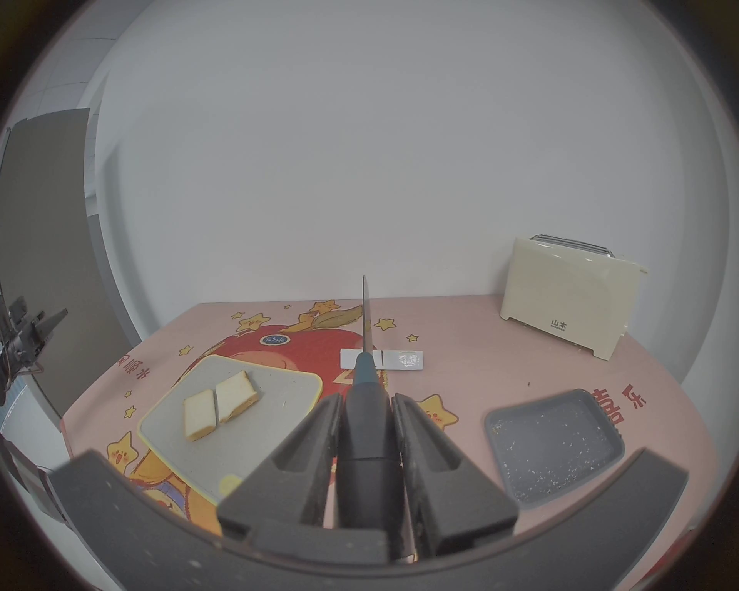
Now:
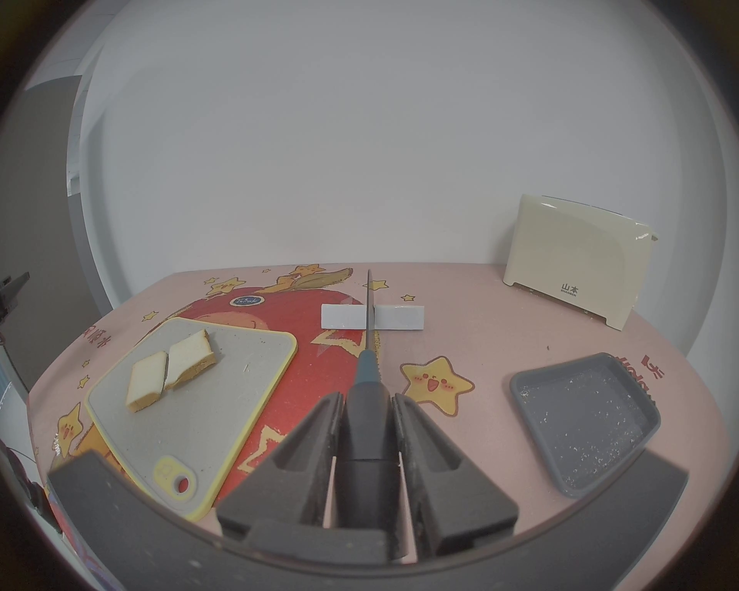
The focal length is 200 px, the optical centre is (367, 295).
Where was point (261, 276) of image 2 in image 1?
[284, 312]
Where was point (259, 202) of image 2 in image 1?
[278, 245]
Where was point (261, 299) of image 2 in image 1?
[287, 338]
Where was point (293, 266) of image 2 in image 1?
[311, 302]
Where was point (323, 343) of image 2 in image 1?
[343, 382]
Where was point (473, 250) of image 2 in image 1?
[474, 282]
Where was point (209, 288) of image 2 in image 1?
[238, 324]
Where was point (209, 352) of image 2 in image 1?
[253, 392]
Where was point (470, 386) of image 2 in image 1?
[455, 419]
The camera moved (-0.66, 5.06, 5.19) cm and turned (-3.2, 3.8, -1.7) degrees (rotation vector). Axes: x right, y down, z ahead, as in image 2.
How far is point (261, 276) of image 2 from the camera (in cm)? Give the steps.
Same point in image 1: (284, 312)
Lens distortion: too large to triangulate
Estimated depth ≈ 39.1 cm
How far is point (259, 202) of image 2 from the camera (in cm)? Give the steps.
Same point in image 1: (278, 245)
Lens distortion: too large to triangulate
Estimated depth ≈ 38.4 cm
